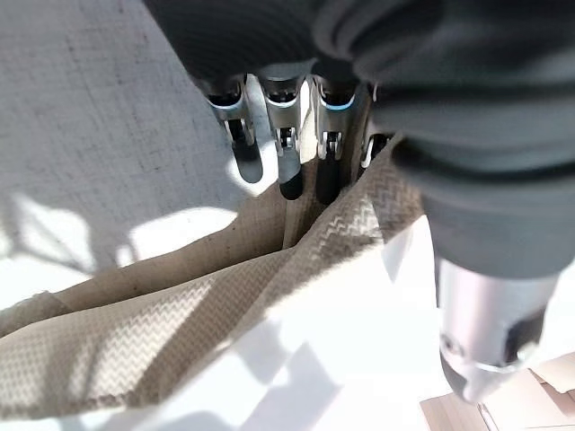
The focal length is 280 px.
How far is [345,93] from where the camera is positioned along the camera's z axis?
11.0 cm

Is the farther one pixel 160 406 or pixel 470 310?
pixel 160 406

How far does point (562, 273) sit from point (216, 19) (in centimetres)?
10.4

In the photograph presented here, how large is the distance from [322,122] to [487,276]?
0.087 meters

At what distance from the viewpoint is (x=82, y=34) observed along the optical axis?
128mm

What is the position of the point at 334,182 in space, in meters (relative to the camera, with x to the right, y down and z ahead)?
(0.022, -0.026, 0.152)

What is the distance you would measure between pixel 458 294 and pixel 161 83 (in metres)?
0.169

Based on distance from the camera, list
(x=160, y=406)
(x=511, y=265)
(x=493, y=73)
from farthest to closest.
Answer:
(x=160, y=406) > (x=511, y=265) > (x=493, y=73)

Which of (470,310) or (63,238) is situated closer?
(470,310)

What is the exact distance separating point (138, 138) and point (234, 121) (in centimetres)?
7.4

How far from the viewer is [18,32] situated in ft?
0.393

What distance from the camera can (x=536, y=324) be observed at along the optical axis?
8.2 centimetres

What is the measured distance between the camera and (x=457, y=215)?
70mm

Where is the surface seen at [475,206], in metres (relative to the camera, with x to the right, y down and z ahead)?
(0.042, -0.006, 0.065)

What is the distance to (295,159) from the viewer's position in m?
0.150

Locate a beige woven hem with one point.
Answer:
[179, 341]

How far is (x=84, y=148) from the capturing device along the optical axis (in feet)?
0.513

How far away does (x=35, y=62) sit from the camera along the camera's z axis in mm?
128
